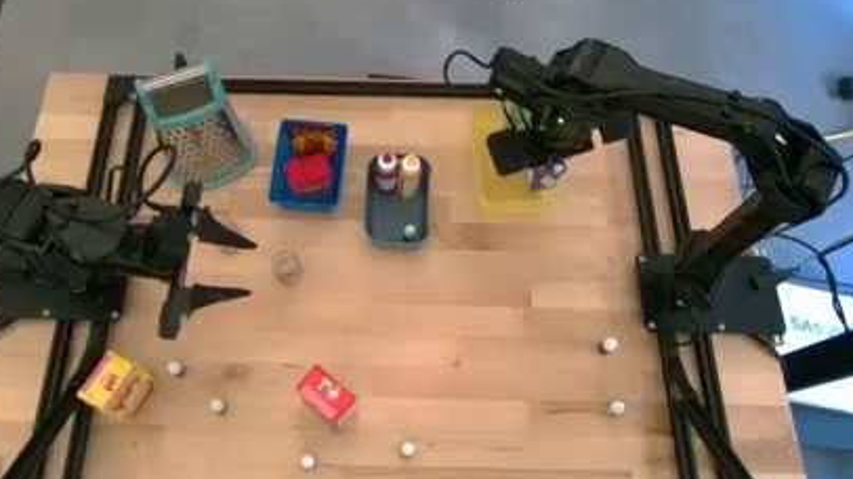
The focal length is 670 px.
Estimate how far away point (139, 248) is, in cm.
74.7
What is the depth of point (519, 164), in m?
0.908
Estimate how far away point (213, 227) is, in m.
0.792
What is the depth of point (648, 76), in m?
0.725
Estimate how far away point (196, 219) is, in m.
0.801
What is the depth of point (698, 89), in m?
0.703
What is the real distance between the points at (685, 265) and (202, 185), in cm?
64.6
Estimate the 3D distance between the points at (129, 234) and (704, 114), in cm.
63.0
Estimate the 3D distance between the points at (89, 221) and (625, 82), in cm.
57.8
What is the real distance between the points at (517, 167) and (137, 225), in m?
0.493
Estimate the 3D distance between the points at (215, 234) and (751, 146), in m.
0.593
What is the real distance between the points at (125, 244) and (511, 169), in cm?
50.1
